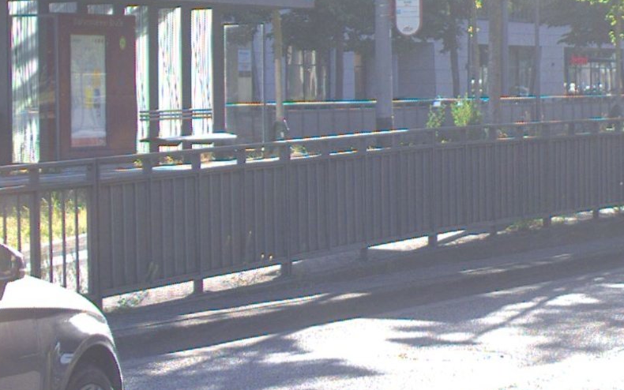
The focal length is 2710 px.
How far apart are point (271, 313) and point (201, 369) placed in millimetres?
2013

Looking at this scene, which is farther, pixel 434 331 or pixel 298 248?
pixel 298 248

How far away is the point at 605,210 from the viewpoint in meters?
25.4

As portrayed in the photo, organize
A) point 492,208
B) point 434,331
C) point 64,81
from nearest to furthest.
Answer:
point 434,331, point 492,208, point 64,81

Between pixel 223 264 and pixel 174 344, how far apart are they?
7.14 ft

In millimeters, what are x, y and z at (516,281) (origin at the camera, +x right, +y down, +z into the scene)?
(1587, 664, 20991)

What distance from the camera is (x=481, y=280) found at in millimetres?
20374

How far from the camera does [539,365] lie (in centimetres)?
1572

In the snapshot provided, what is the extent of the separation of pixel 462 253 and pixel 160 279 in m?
4.84

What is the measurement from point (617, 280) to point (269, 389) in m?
8.84

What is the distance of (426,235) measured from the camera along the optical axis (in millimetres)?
21253

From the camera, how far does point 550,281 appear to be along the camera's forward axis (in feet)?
71.1

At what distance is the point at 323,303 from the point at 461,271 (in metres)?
3.32

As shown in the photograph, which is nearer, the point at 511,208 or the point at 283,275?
the point at 283,275

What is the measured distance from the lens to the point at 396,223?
68.1ft

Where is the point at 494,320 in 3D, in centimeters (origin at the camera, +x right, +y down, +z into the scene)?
(124, 85, 1845)

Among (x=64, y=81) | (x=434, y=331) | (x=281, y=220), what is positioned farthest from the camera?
(x=64, y=81)

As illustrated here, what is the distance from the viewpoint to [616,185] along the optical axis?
25625 mm

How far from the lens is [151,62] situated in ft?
141

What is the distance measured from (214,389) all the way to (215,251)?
384cm

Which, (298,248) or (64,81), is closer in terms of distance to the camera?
(298,248)

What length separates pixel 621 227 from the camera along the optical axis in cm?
2533

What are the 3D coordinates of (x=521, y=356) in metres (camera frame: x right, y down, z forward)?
(1.25, 0.96, 16.15)
